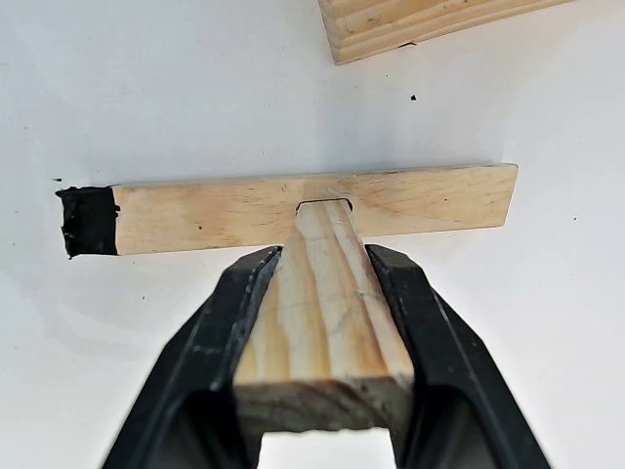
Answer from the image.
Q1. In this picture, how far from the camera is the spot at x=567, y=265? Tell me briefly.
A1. I'd estimate 16.4 cm.

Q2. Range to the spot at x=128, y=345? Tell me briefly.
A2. The camera is 15.8 cm from the spot at x=128, y=345.

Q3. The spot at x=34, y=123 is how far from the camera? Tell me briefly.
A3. The spot at x=34, y=123 sits about 13.6 cm away.

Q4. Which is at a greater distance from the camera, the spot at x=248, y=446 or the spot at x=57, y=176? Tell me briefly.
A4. The spot at x=57, y=176, it's more distant.

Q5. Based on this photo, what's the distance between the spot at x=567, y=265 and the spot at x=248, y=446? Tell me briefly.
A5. 18.6 cm

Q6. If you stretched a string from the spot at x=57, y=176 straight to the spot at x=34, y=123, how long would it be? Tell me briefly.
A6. My estimate is 2.6 cm.

